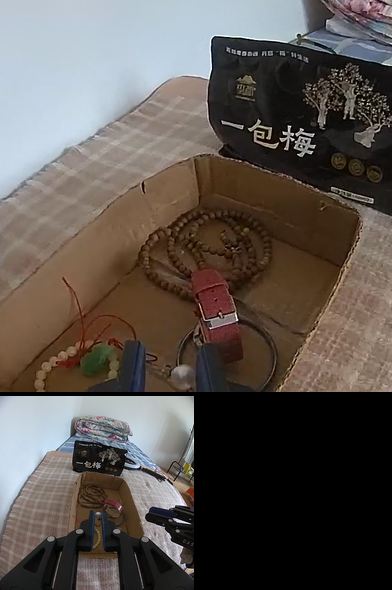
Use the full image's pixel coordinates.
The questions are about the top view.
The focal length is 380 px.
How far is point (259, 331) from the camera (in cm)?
26.5
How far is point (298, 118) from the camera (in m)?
0.352
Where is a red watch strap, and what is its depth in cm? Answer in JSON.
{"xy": [215, 312], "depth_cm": 21.9}
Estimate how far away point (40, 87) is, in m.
0.454
